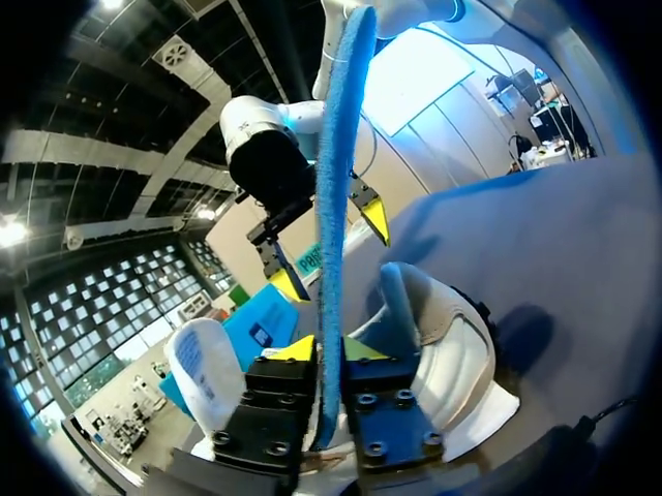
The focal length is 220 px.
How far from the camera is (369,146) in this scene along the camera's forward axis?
1.88 m

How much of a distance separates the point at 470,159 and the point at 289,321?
2.42 metres

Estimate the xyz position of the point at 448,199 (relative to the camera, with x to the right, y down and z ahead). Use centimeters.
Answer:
(34.5, -15.4, 55.3)

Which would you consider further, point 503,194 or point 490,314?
point 503,194

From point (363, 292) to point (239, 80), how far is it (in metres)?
6.63

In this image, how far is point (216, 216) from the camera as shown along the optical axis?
736.3 centimetres

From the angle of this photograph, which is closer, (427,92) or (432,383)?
(432,383)

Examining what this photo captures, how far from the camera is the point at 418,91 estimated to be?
52.42 inches

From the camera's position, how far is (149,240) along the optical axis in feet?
22.14

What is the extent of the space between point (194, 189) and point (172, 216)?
4.836 ft

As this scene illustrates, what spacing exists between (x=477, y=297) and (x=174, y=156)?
739.7cm

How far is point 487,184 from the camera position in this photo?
0.40 metres

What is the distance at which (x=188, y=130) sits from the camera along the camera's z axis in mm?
4548

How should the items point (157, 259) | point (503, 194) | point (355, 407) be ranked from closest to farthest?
1. point (355, 407)
2. point (503, 194)
3. point (157, 259)

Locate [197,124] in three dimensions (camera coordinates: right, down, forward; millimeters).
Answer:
(-3785, -3694, 4619)

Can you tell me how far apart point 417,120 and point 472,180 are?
87.2 cm

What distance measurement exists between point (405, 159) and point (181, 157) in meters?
6.64

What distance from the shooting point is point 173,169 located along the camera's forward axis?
5316mm

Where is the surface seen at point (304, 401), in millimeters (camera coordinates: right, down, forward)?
(-9, 54, 66)

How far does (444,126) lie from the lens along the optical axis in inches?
71.40

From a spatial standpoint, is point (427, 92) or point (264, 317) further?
point (427, 92)

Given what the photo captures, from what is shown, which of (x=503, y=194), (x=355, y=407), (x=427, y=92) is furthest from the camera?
(x=427, y=92)

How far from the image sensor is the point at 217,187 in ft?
23.53
